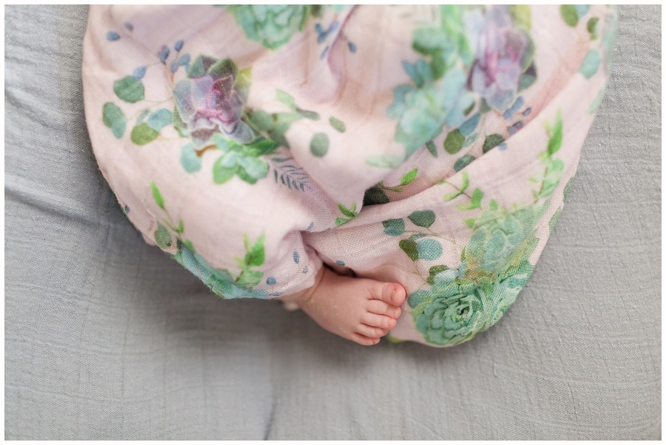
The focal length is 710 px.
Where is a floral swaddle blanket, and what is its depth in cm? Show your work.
Location: (347, 144)
Edge pixels: (91, 128), (579, 156)
Size in the image = √((579 − 91)² + (156 − 128)²) = 489 px
Real size ≈ 27.0 cm
Depth = focal length × real size ÷ size in the image = 710 × 27.0 ÷ 489 = 39.2 cm
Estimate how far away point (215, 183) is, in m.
0.384
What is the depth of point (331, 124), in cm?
38.4
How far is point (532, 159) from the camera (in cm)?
39.8
